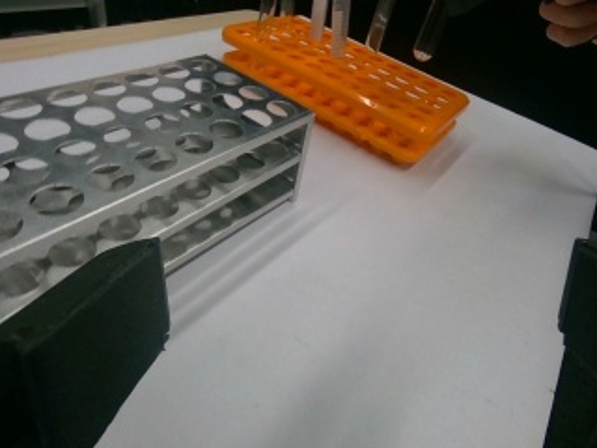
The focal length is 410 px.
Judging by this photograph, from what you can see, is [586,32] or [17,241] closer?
[17,241]

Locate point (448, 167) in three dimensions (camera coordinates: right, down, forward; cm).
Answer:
(14.9, -5.6, 39.1)

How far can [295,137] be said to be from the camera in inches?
10.98

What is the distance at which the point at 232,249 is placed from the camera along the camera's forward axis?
26.4cm

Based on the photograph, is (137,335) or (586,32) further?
(586,32)

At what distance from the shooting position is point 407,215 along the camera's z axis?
324mm

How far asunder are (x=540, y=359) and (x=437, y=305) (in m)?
0.070

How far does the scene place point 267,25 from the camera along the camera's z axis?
1.456ft

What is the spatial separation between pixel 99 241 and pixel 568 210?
0.399 m

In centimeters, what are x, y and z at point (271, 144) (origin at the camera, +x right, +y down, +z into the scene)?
(-1.8, -5.4, 27.6)

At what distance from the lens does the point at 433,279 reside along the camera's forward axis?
277 mm

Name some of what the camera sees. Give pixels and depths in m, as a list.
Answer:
- held tube (430,38): 0.294 m
- orange rack (370,88): 0.375 m

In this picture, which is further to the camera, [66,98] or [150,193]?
[66,98]

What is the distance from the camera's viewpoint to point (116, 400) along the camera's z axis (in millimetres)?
72

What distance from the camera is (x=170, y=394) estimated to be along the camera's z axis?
0.628 ft

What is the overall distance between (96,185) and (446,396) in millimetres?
202

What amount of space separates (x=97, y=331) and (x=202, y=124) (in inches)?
6.92

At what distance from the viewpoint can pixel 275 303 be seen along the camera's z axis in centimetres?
23.9
